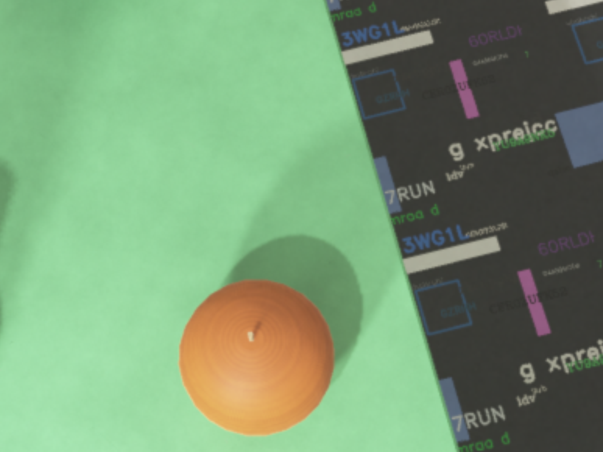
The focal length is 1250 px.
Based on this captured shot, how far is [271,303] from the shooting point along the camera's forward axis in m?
0.649

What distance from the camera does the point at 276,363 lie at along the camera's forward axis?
0.635 m

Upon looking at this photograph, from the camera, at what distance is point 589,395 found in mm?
1392

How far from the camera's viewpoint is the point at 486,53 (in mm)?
1537

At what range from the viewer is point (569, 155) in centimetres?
148.9

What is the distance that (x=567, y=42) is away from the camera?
153.8cm

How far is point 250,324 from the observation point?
640 mm

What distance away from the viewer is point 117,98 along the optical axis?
771 millimetres

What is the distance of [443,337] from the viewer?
1.419m

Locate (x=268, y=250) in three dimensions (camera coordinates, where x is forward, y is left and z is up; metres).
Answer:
(0.735, 0.019, -0.014)
